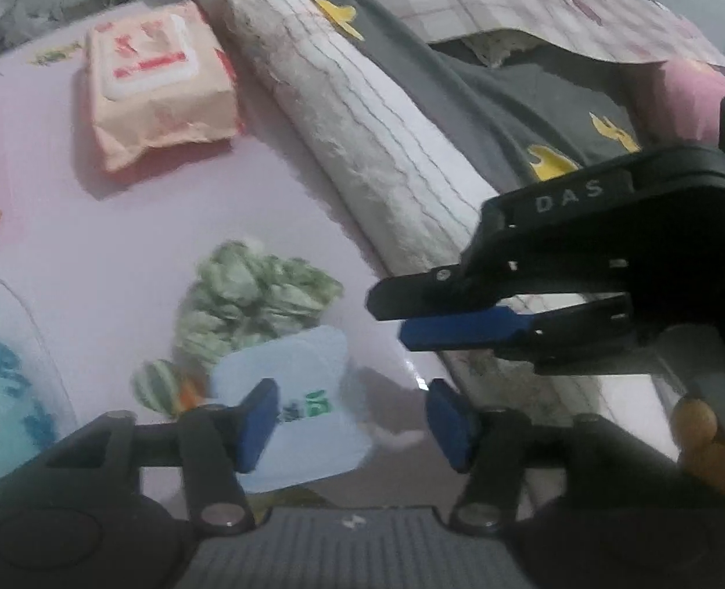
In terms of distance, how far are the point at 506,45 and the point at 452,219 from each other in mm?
266

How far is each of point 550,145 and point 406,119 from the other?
155mm

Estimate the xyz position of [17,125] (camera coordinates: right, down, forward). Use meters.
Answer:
(-0.311, -0.150, 0.271)

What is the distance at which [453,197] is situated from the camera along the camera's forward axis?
0.823 feet

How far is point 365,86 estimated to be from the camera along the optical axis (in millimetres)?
264

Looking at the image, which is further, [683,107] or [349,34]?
[683,107]

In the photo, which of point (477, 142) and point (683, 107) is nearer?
point (477, 142)

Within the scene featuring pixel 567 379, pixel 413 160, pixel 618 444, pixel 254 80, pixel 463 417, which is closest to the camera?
pixel 618 444

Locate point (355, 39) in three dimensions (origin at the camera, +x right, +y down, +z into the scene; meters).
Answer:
(-0.005, -0.194, 0.287)

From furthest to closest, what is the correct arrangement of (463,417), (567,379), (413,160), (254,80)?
1. (254,80)
2. (413,160)
3. (567,379)
4. (463,417)

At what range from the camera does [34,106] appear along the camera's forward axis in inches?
11.17

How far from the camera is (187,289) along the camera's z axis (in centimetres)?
24.9

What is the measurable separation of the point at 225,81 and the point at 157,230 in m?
0.12

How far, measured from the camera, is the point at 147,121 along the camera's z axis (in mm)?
254

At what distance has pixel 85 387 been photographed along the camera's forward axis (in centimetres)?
20.7

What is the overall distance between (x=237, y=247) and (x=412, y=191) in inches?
4.20

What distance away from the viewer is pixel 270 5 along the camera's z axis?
270 millimetres

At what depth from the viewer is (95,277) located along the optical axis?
0.778ft

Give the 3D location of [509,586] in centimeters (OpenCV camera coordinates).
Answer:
(1.9, 3.9, 4.5)

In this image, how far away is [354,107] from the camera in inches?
10.29

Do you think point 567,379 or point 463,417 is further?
point 567,379

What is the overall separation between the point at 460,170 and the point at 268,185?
0.434 feet

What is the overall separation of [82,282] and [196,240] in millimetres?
82
